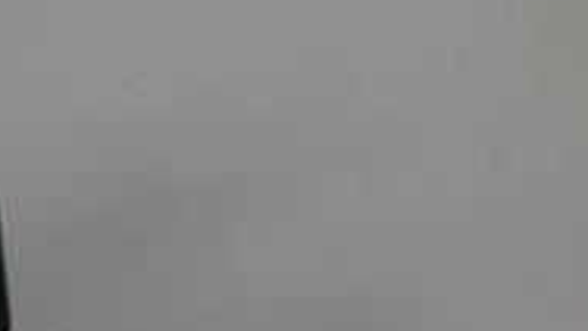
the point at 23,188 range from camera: 19.8 centimeters
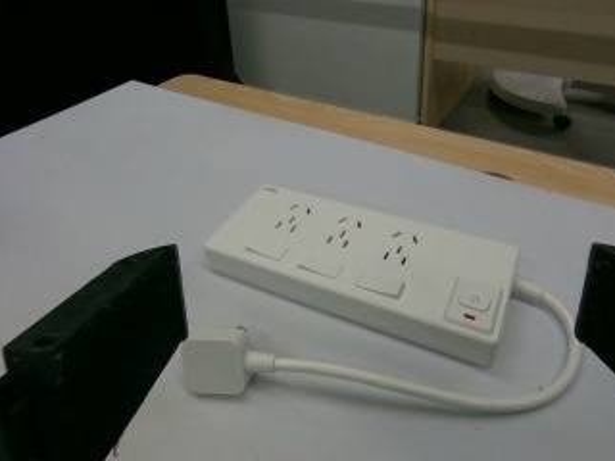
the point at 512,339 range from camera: 25.3 centimeters
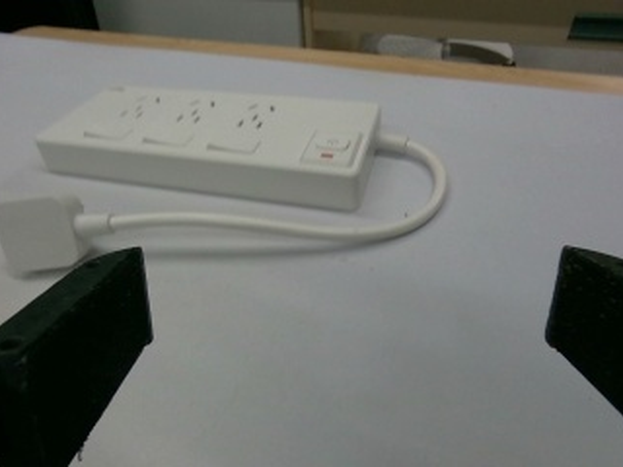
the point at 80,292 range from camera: 7.2 centimeters
